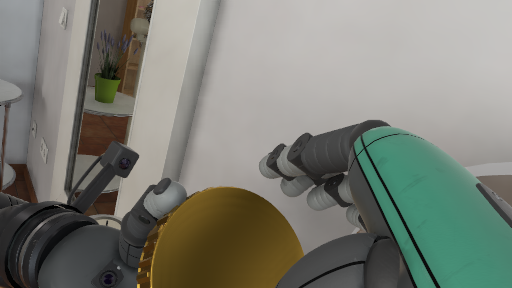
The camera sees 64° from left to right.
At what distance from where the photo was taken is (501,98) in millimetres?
370

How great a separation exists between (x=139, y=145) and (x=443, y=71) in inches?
27.64

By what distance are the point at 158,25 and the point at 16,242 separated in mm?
689

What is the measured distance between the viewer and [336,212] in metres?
0.52

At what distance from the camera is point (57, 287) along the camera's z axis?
249mm

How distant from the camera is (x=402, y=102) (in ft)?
1.48

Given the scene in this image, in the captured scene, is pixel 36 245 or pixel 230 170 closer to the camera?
pixel 36 245

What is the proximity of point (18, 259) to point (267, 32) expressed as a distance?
48.6cm

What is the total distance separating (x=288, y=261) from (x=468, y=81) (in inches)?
11.33

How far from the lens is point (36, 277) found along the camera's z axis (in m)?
0.26

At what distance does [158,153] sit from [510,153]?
2.147 ft

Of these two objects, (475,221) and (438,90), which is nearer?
(475,221)

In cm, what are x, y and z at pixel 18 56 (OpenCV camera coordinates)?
(-129.0, -47.5, 220.8)

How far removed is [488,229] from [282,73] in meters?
0.54

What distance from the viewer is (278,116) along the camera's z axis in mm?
616

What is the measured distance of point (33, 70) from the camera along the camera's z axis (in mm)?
2276

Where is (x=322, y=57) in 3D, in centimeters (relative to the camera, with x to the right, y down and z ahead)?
(9.0, -11.7, 54.8)

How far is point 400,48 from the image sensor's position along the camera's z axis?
0.45 meters

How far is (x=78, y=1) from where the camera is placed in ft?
4.69

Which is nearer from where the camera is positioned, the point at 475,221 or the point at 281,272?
the point at 475,221

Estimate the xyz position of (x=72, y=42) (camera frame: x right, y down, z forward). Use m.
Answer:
(-0.667, -0.369, 1.477)

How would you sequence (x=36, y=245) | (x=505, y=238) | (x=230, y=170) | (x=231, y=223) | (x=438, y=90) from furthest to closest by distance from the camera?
1. (x=230, y=170)
2. (x=438, y=90)
3. (x=36, y=245)
4. (x=231, y=223)
5. (x=505, y=238)

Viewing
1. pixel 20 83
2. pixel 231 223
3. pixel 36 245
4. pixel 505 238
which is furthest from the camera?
pixel 20 83
